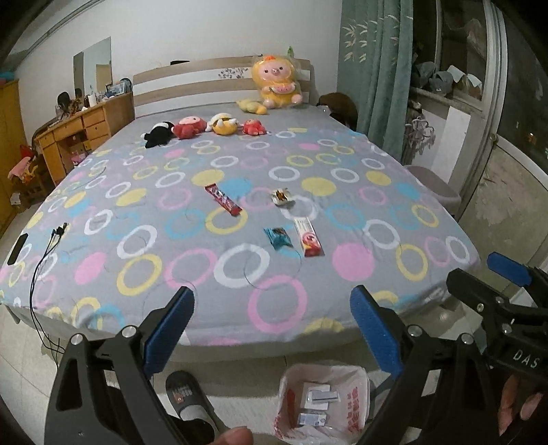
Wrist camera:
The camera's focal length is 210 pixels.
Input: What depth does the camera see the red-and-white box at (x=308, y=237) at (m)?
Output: about 0.426 meters
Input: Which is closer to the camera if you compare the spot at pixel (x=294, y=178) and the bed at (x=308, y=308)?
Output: the bed at (x=308, y=308)
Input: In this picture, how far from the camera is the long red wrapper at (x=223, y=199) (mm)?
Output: about 522 millimeters
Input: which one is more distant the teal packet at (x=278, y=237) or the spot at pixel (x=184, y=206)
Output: the spot at pixel (x=184, y=206)
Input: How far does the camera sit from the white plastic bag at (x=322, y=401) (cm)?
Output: about 48.5 centimeters
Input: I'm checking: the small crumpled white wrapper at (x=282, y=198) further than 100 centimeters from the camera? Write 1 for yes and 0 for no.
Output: 0
